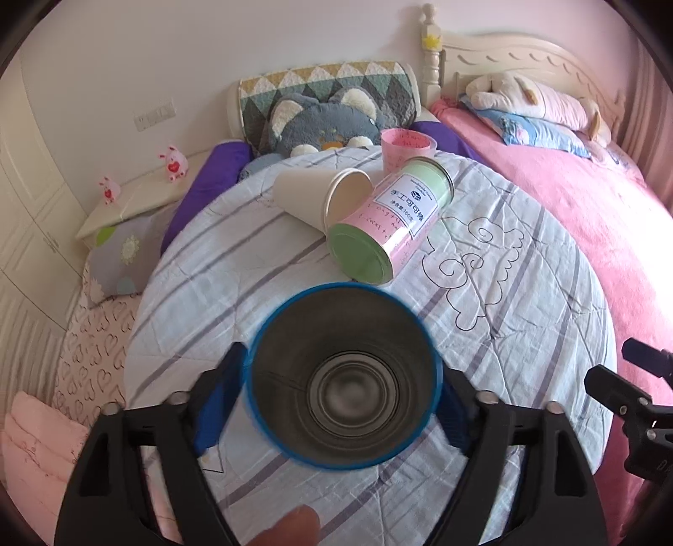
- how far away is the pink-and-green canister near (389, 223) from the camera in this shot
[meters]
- Roughly 0.187 m
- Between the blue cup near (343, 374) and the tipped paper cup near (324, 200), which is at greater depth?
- The tipped paper cup
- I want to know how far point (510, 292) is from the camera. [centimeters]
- Roughly 20.1 cm
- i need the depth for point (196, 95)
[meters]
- Roughly 0.861 m
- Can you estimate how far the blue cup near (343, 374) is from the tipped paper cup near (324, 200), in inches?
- Roughly 6.0 in
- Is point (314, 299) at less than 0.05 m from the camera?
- No
